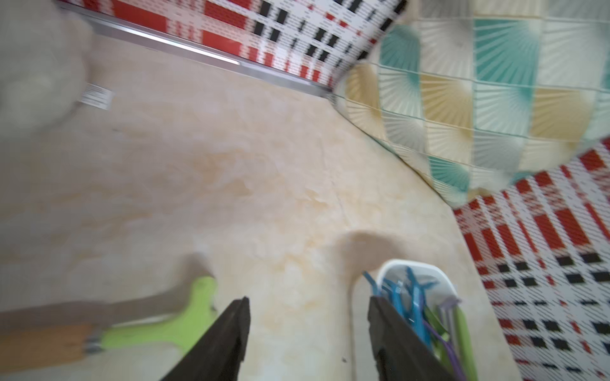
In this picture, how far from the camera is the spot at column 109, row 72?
Around 26.2 cm.
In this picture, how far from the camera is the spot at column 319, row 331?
Around 26.6 cm.
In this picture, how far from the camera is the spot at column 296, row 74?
Around 46.8 cm.
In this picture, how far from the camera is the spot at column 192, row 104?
Around 30.1 cm.
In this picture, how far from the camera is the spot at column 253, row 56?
Around 41.8 cm.
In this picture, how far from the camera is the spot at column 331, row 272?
Around 30.5 cm.
